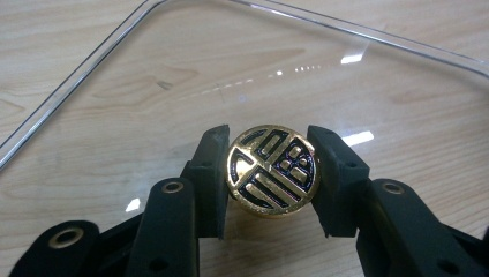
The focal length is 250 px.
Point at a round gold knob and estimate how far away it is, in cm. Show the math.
Location: (271, 170)
Endpoints: (273, 125), (273, 215)
Apparent span = 215 - 125 = 90 px
True span ≈ 3.0 cm
Distance = focal length · true span / apparent span = 250 · 3.0 / 90 = 8.3 cm
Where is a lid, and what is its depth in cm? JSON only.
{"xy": [231, 69], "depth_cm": 15.9}
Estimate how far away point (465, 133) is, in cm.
14.0
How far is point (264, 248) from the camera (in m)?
0.109
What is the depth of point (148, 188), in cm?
12.1
